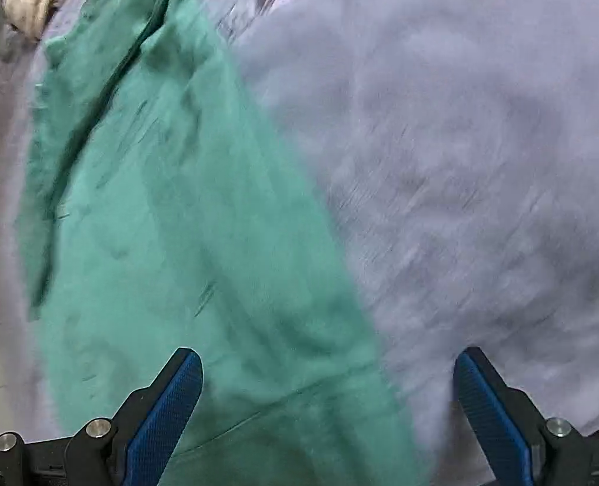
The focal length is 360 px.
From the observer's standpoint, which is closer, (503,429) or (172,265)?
(503,429)

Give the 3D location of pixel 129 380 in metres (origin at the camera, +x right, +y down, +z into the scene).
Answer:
(-0.120, 0.094, 0.219)

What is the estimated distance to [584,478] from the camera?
0.145 ft

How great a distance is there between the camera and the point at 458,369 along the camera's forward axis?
0.363 feet

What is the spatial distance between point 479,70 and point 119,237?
0.796 ft

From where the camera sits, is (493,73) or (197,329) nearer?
(493,73)

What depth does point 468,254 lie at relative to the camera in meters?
0.109

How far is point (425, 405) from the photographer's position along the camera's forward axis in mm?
117

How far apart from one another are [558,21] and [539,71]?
0.086 feet

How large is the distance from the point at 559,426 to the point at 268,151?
145mm

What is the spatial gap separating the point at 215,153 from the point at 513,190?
13.3 cm

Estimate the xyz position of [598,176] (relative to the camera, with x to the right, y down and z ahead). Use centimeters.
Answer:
(9.4, -2.3, 8.4)

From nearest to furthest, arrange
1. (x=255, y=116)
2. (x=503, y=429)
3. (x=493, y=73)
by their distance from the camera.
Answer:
(x=503, y=429) → (x=493, y=73) → (x=255, y=116)

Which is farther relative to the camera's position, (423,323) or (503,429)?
(423,323)

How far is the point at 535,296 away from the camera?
0.328 ft

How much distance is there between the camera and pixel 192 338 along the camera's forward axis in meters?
0.178

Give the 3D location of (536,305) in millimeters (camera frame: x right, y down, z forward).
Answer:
(78, 20, 100)

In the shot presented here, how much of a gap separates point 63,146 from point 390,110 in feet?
1.161

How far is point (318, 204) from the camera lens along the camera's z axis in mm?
139

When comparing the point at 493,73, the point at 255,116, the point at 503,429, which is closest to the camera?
the point at 503,429

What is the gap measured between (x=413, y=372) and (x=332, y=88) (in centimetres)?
11.7

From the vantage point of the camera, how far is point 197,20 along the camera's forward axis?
0.205 m

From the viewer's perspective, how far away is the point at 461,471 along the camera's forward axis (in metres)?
0.109
